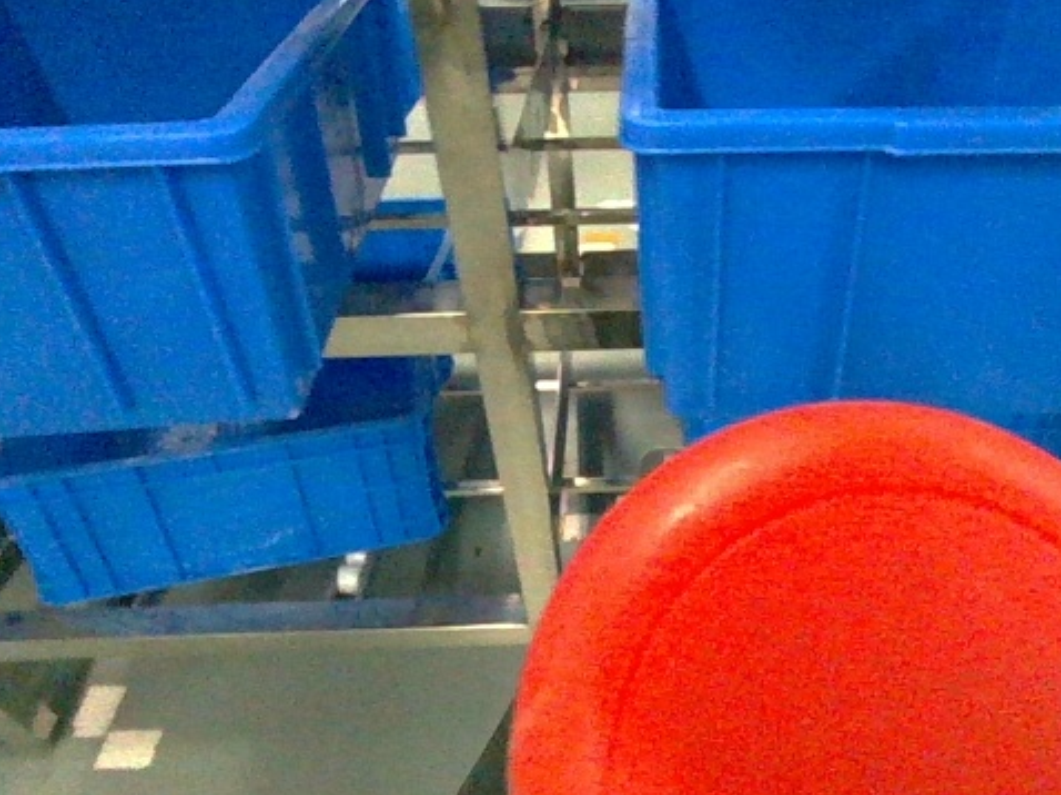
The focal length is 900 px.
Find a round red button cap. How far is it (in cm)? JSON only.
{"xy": [868, 678], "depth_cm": 7.8}
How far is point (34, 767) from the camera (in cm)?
110.1
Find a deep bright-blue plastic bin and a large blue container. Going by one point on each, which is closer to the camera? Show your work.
Deep bright-blue plastic bin: pixel (163, 507), depth ~ 89.3 cm
Large blue container: pixel (158, 163), depth ~ 39.1 cm
Compare the depths: 39.1 < 89.3
Closer to the camera: large blue container
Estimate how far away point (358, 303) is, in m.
0.62
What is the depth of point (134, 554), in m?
0.91
